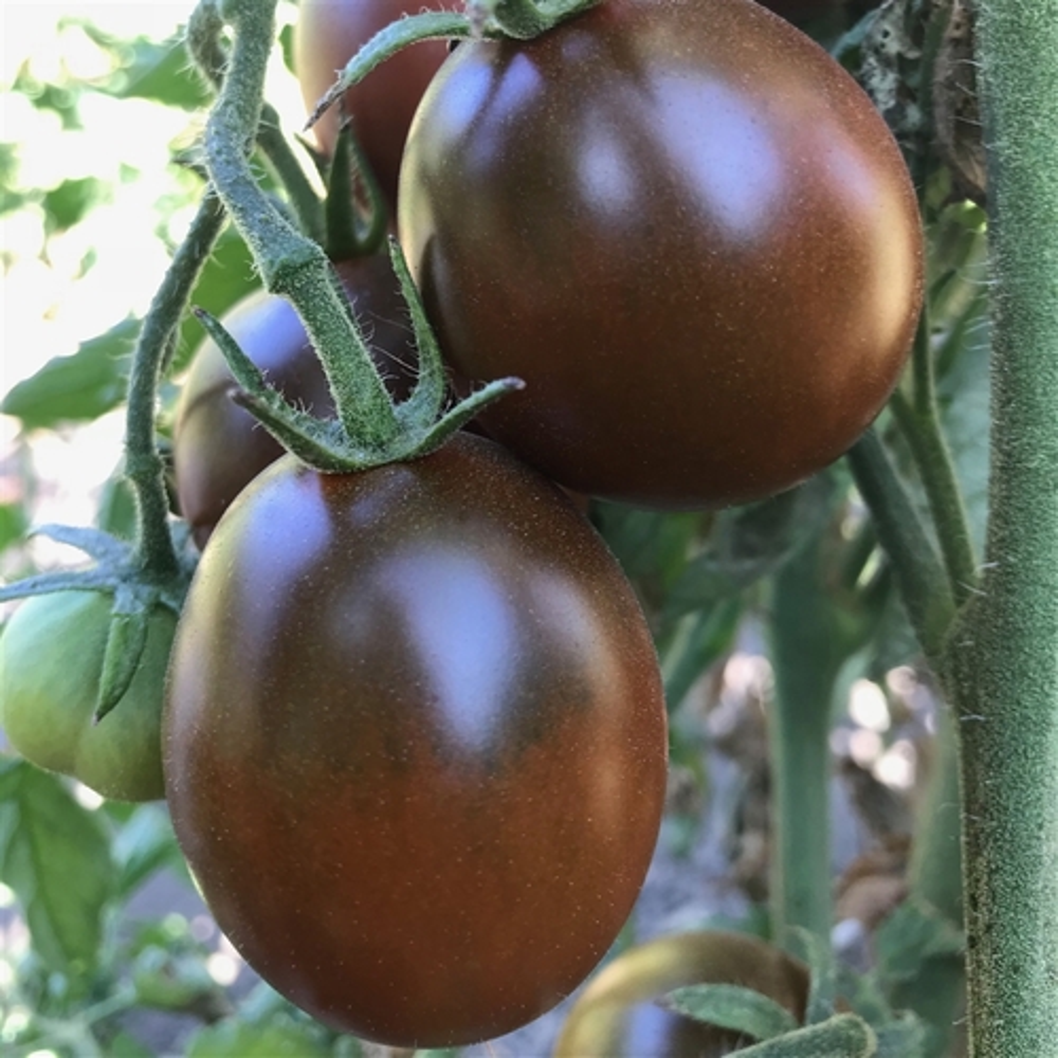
gripper aperture needed for the dark purple tomato at <413, 743>? No need to be exact. Tell me briefly. -> Looks like 52 mm.
Calculate the distance from the green leaf at <733, 1010> to the dark purple tomato at <413, 743>. No need to be exact. Tell me briefly. -> About 84 mm apart.
Estimate the green leaf at <733, 1010>'s real width, not how big it looks in the image. No need to be exact. Tell me briefly. -> About 6 mm, judging by the image.
Is the dark purple tomato at <413, 743> farther from the camera than the green leaf at <733, 1010>, or is it the other way around? Answer in a sentence. -> The green leaf is more distant.
